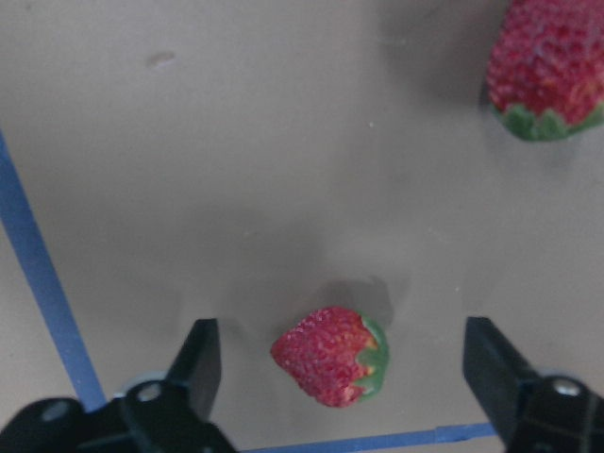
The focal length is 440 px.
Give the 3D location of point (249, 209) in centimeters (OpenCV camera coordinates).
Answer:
(-1.8, -0.5, 13.3)

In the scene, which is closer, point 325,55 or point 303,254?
point 325,55

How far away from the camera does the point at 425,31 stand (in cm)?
11.3

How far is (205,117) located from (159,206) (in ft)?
0.100

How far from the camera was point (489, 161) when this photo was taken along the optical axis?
13.2 centimetres

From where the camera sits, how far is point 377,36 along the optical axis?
11.3 cm

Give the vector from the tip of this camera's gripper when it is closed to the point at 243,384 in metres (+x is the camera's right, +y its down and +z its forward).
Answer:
(-0.036, 0.022, 0.009)

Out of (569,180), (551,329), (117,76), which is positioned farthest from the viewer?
(551,329)

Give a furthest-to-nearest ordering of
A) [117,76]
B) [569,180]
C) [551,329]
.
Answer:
1. [551,329]
2. [569,180]
3. [117,76]

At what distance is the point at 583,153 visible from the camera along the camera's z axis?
134mm

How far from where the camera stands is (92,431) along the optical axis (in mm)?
97

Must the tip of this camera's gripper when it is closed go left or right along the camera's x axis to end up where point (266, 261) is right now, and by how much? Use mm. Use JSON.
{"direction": "left", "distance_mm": 25}

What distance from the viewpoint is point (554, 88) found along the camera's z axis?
96 mm

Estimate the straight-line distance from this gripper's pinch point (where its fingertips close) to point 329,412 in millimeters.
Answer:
44

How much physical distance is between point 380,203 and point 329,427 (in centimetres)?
10.4

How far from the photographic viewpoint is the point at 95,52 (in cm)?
10.9

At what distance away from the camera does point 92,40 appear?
0.107 meters

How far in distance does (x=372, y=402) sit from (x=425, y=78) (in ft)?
0.417

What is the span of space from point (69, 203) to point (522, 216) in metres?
0.139

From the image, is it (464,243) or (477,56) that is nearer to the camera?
(477,56)

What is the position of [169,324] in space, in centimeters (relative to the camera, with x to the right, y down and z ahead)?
(-4.8, 3.4, 15.1)

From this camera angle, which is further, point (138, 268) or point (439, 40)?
point (138, 268)

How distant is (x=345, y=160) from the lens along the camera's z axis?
0.420ft

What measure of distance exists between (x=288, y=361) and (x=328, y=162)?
0.067 meters

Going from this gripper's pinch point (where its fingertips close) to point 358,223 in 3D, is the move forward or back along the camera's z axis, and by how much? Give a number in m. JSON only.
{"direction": "back", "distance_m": 0.021}

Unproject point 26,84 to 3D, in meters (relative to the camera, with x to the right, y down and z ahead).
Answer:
(-0.071, -0.036, 0.111)
